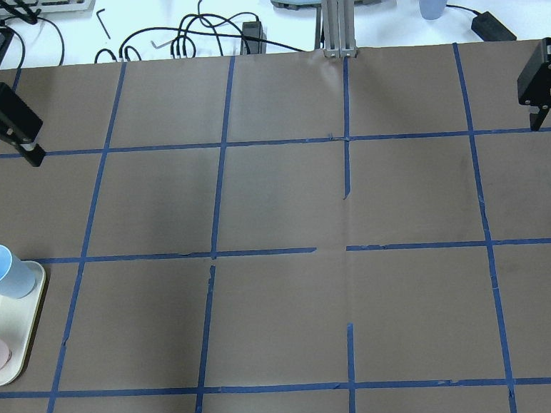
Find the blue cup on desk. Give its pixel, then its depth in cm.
(430, 9), 118.3 cm
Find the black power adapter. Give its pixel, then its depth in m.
(484, 26), 1.164 m
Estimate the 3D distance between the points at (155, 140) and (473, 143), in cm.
63.0
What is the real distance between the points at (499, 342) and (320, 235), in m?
0.355
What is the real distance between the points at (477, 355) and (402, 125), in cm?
46.9
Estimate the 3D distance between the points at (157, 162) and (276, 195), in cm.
25.6
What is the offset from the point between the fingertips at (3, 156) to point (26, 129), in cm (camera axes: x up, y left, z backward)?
1.4, -6.7, 6.5
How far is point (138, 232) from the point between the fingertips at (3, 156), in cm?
35.7
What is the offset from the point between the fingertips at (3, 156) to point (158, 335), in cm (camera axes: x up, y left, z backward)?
-24.7, -8.0, -26.7
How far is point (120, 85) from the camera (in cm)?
107.6
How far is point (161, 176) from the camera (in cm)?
97.2
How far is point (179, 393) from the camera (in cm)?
79.8
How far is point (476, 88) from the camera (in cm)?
101.8
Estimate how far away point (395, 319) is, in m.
0.827
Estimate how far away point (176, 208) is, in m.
0.937
